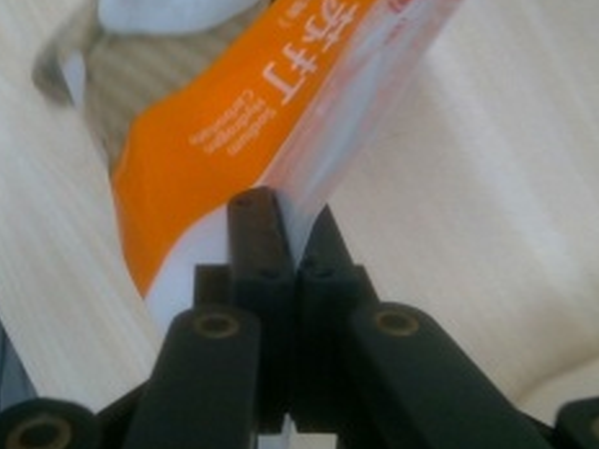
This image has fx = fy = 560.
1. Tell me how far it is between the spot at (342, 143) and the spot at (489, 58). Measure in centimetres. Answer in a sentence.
The 3D distance between the spot at (342, 143) and the spot at (489, 58) comes to 13.2 centimetres.
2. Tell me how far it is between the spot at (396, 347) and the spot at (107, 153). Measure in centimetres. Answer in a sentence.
The 3D distance between the spot at (396, 347) and the spot at (107, 153) comes to 17.0 centimetres.
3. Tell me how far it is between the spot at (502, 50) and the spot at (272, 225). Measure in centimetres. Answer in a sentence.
The 3D distance between the spot at (502, 50) and the spot at (272, 225) comes to 15.4 centimetres.
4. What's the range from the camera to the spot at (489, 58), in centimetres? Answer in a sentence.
The camera sees the spot at (489, 58) at a depth of 21.3 centimetres.
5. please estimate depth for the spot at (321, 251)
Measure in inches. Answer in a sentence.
The distance from the camera to the spot at (321, 251) is 3.6 inches.
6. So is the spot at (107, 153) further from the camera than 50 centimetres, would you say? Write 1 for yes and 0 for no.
0
